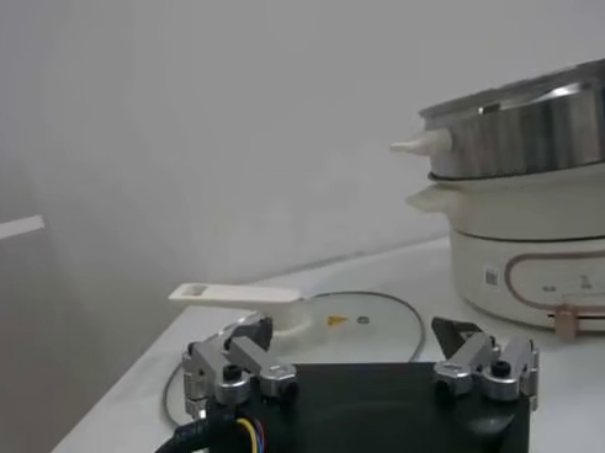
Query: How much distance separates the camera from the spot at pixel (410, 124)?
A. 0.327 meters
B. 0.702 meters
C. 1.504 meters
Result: B
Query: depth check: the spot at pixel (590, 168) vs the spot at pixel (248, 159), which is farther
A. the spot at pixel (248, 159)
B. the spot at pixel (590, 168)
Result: A
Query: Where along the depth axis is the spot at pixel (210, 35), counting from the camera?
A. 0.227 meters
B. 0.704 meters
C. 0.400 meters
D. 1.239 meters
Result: B
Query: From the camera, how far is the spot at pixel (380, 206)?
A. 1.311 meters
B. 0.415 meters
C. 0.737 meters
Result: C
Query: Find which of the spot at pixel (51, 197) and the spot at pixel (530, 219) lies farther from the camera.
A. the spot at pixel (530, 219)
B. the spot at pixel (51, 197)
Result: B
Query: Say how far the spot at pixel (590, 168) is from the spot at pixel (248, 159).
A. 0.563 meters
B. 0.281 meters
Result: A
